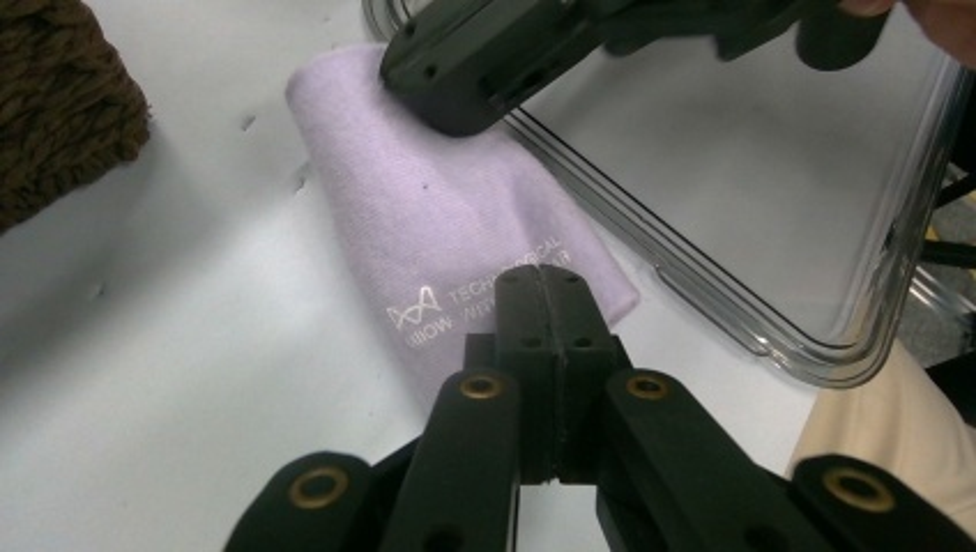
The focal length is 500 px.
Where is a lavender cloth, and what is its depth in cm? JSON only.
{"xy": [452, 210], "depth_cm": 9.6}
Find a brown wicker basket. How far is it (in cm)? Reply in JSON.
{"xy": [72, 102], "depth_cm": 9.9}
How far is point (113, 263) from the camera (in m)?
0.113
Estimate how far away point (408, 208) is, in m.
0.094
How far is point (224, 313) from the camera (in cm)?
11.6
